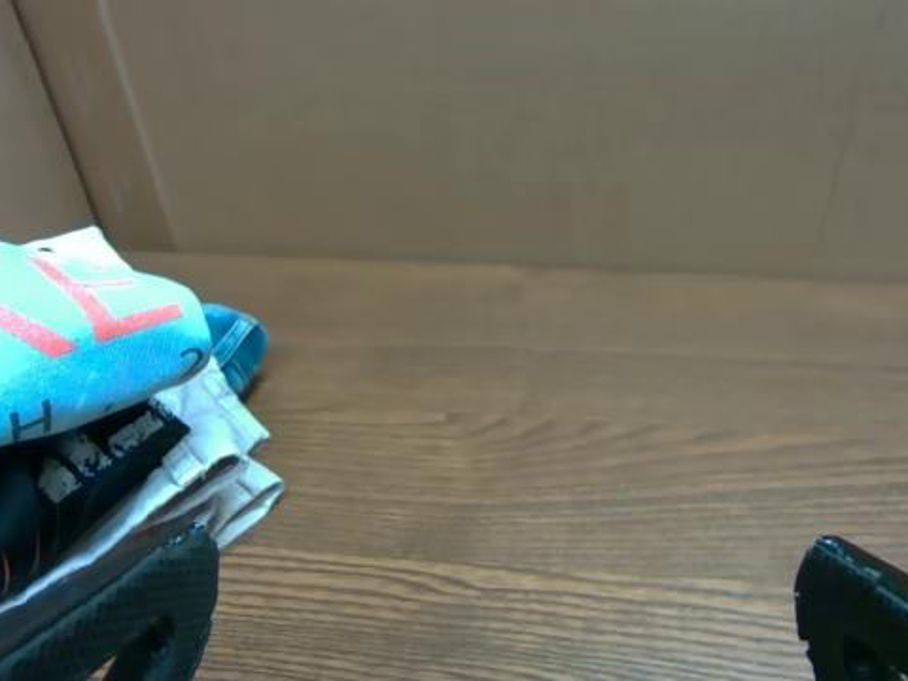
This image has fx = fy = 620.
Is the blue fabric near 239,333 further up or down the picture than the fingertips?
The blue fabric near 239,333 is further up in the picture.
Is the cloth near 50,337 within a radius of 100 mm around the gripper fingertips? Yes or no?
No
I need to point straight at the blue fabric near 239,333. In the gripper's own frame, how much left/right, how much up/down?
Move 18.0 cm to the left and 10.0 cm down.
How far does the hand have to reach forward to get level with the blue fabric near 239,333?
Still 29.3 cm.
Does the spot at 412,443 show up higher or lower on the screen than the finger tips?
In the picture, the spot at 412,443 appears higher than the finger tips.
